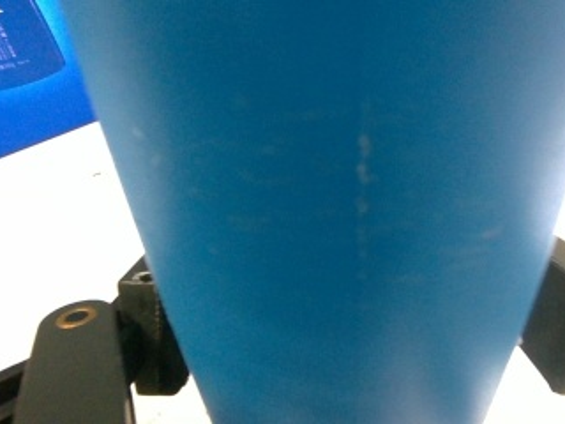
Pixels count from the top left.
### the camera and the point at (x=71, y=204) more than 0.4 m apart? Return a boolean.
false

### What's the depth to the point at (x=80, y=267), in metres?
0.198 m

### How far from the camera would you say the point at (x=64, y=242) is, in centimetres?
21.5 cm

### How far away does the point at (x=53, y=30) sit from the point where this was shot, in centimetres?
29.4 cm

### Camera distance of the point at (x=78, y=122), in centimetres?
33.1 cm

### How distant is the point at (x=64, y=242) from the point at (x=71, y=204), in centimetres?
3.8 cm

